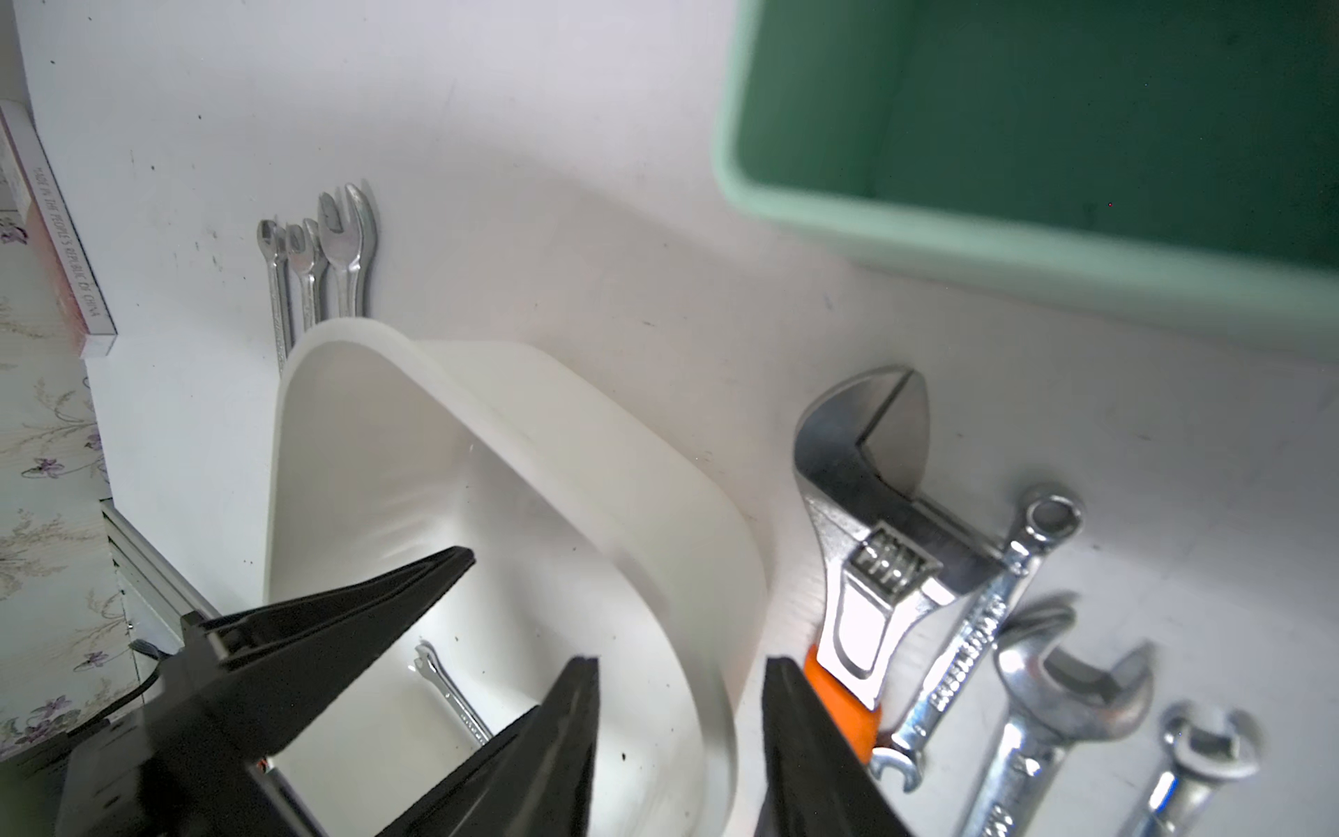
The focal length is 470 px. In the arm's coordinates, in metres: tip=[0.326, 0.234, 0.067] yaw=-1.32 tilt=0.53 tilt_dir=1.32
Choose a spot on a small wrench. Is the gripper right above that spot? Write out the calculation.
Small wrench: pixel (1215, 757)
Spot straight below the gripper: (757, 551)
Offset right in the picture ≈ 0.107 m
Offset up in the picture ≈ -0.022 m
Picture right, in the arm's axes = (cos(yaw), sin(yaw)) = (cos(-1.32), sin(-1.32)) = (0.248, -0.969)
Picture up, in the arm's axes = (-sin(yaw), cos(yaw)) = (0.969, 0.248)
Move = offset right × picture right + offset up × picture up = 0.107 × (0.248, -0.969) + (-0.022) × (0.969, 0.248) = (0.005, -0.109) m
Target = tip + move = (0.326, 0.234) + (0.005, -0.109) = (0.331, 0.125) m
Distance to move = √(0.005² + (-0.109)²) = 0.109 m
Lined up (within 0.02 m)? 0.109 ≥ 0.02, so no
